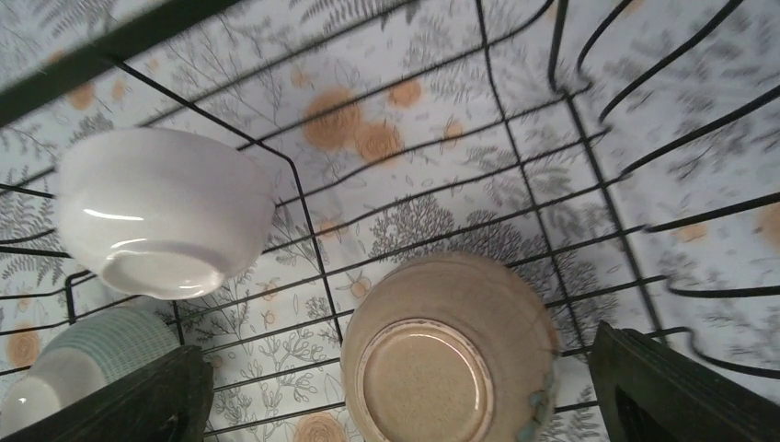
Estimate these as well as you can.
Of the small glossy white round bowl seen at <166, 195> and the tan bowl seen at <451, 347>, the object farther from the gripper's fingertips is the small glossy white round bowl.
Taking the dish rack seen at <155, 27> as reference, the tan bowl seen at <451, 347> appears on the right side in the photo.
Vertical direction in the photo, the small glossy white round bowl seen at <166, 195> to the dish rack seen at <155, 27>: up.
